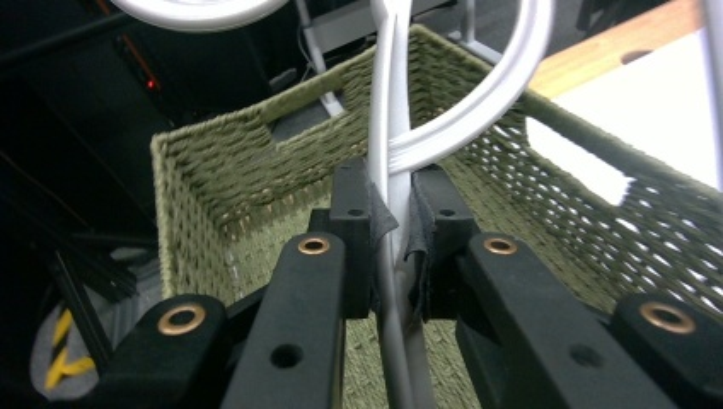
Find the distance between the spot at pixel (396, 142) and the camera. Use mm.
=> about 102 mm
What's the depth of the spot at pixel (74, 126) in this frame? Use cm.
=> about 114.4 cm
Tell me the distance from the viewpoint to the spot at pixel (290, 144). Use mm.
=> about 363 mm
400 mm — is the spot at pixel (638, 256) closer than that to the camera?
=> yes
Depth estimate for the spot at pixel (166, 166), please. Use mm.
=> about 302 mm
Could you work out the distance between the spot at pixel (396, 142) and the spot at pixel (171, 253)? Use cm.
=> about 19.2 cm
